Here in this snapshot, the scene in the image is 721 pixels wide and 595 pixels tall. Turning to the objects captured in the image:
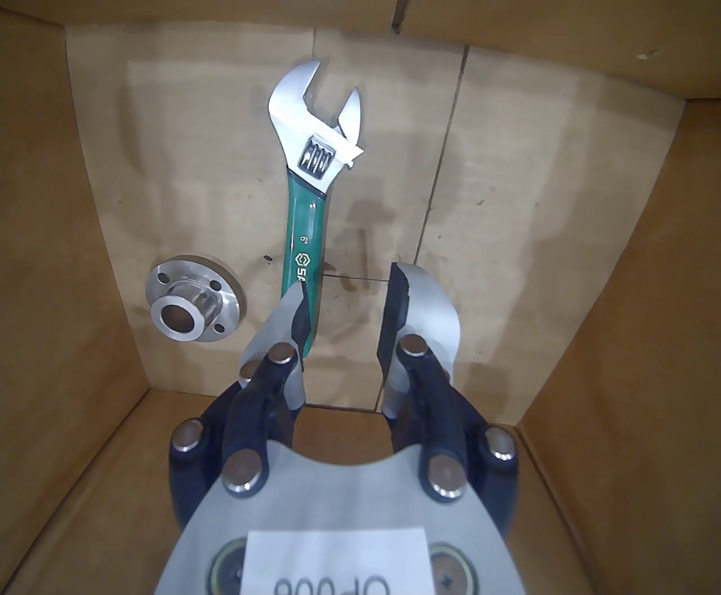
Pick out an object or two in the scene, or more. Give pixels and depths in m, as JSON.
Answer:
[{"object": "round metal flange", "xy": [193, 308], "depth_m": 0.143}, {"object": "adjustable wrench", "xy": [307, 224], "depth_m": 0.133}, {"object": "box floor", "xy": [534, 168], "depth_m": 0.122}]

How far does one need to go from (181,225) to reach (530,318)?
0.209m

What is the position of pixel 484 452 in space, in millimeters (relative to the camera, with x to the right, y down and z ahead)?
(33, 41, 64)

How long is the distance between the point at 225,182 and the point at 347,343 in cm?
11.6

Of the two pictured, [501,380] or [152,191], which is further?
[501,380]

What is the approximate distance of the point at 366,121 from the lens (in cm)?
11.7

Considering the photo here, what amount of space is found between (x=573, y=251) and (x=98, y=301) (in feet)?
0.887

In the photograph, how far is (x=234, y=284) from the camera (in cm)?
15.5

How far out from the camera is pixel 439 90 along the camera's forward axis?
0.110m

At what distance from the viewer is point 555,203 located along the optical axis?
129 millimetres

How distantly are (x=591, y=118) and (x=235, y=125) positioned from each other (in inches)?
6.41

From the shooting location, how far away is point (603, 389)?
0.141m

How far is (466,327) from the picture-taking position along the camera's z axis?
165mm

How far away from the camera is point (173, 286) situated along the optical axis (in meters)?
0.149

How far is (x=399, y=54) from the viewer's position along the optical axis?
10.5cm

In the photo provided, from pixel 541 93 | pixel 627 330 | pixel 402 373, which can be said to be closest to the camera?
pixel 402 373

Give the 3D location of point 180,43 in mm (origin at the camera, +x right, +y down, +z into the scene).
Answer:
(-71, -103, 106)

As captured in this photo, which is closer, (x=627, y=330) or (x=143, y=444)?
(x=627, y=330)
